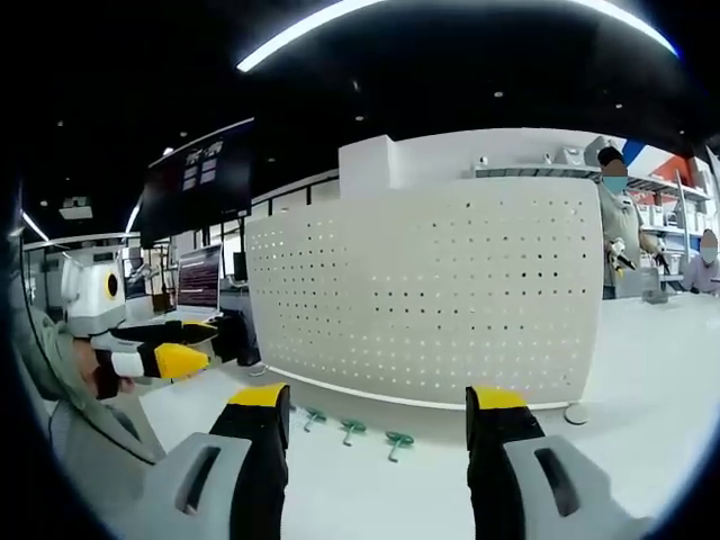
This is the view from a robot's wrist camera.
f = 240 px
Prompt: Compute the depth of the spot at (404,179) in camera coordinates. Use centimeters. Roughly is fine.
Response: 281

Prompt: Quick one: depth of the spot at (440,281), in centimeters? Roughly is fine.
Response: 34

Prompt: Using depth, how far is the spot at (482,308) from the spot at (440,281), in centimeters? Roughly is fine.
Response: 7

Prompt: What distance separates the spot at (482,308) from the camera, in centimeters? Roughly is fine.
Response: 32

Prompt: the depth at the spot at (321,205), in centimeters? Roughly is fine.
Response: 41

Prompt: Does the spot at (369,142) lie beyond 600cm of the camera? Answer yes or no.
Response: No

